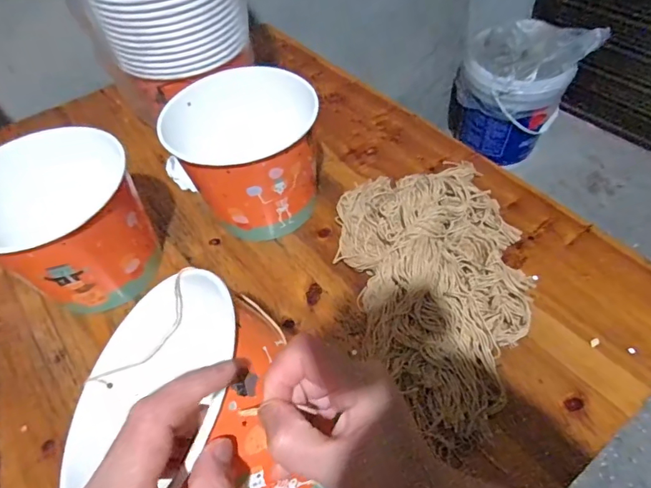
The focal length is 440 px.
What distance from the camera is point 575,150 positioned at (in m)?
1.493

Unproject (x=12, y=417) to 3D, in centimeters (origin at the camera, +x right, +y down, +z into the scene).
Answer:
(-29.6, 16.6, 43.0)

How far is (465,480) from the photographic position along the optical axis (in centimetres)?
33.8

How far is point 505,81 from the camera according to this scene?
1233 mm

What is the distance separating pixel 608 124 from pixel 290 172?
1.531 m

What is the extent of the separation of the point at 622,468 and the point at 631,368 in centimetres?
75.8

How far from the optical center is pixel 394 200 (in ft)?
1.553

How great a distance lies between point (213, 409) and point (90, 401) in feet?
0.532

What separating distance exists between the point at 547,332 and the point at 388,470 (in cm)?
20.3

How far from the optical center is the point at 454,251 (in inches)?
18.27

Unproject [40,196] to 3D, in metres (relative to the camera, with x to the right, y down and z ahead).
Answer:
(-0.268, -0.044, 0.434)

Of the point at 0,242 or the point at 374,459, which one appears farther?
the point at 0,242

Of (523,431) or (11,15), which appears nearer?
(523,431)

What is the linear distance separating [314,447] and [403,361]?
0.187 m

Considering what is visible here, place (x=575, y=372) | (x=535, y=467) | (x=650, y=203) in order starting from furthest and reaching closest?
1. (x=650, y=203)
2. (x=575, y=372)
3. (x=535, y=467)

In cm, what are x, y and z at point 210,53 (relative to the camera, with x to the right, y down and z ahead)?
(-13.3, -22.2, 53.2)

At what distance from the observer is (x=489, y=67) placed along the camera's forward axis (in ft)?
4.064

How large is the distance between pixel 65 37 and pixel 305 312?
0.658m

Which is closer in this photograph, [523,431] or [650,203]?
[523,431]

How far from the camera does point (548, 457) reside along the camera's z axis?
13.54 inches

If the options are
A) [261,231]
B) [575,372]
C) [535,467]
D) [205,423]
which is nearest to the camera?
[205,423]

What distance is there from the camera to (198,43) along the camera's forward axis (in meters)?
0.522

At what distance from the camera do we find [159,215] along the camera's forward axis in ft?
1.900
